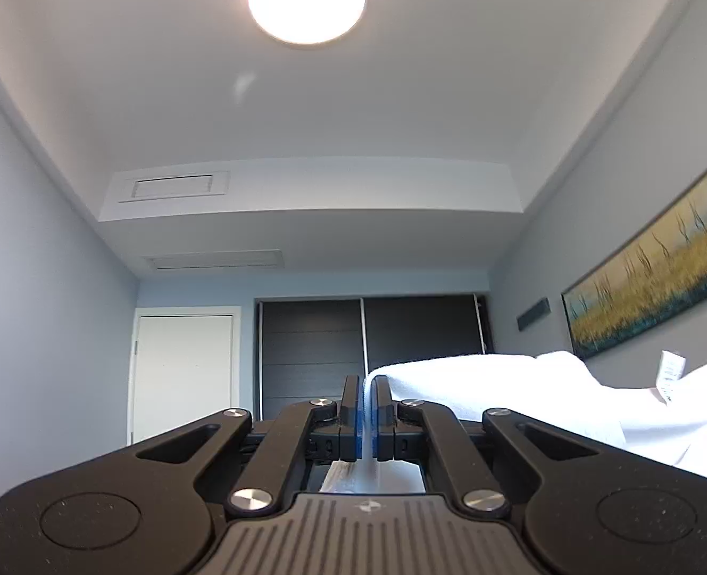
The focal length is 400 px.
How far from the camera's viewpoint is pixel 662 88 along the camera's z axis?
1.09 meters

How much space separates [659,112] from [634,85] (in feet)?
0.65

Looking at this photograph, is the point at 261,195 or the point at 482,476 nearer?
the point at 482,476

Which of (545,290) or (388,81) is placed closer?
(388,81)

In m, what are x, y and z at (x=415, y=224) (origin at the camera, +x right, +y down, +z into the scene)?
(0.388, -0.391, 2.453)

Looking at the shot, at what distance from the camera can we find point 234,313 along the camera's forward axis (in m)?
2.87

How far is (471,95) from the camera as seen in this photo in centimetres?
186.7

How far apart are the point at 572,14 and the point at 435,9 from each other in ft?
2.14

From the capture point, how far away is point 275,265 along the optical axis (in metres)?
2.84

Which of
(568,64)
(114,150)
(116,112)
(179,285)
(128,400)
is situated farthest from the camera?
(179,285)

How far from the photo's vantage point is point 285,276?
118.98 inches

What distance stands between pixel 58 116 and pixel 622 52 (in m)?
2.74

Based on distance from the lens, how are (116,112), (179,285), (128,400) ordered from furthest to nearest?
(179,285) → (128,400) → (116,112)

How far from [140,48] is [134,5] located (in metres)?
0.25

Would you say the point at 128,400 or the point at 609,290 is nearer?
the point at 609,290

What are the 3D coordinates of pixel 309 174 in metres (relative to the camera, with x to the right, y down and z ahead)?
(-0.265, -0.667, 2.293)

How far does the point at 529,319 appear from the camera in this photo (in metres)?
2.47

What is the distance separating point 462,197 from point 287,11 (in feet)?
4.88

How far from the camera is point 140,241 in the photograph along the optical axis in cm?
238.2

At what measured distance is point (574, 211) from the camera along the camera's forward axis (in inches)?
74.86

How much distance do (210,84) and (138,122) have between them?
0.52 m

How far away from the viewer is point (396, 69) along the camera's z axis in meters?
1.72

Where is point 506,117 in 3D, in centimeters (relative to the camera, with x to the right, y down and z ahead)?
(86.8, -97.4, 201.5)
